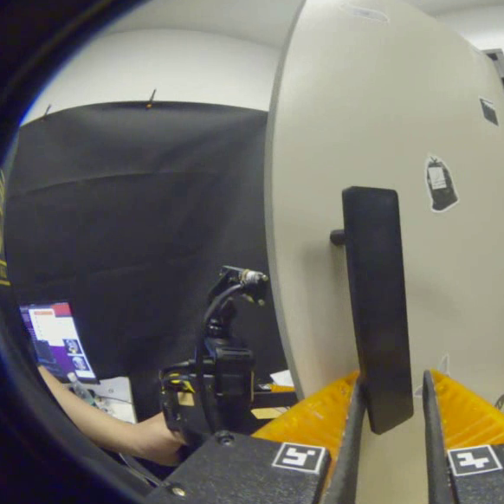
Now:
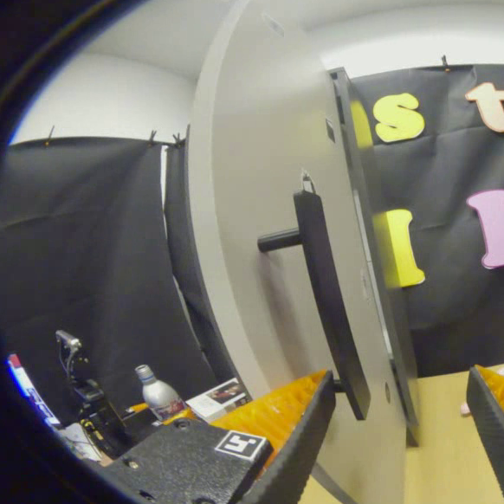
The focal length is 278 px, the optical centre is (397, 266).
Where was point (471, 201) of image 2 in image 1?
out of view
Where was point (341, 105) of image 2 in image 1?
out of view
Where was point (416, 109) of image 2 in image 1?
out of view
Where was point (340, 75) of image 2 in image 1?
[499, 57]
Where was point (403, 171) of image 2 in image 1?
out of view
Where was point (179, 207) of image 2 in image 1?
hidden
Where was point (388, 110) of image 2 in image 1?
out of view
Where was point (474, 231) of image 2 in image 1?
out of view
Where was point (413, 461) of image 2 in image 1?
hidden
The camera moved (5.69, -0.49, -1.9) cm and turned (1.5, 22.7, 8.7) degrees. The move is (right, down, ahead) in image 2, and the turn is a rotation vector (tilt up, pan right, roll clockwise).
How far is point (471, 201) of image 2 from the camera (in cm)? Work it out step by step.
Match in image 1: out of view, so can't triangulate
Depth by eye ~ 60.8 cm
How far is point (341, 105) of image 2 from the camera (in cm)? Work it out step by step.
Match in image 1: out of view, so can't triangulate
Depth by eye ~ 28.0 cm
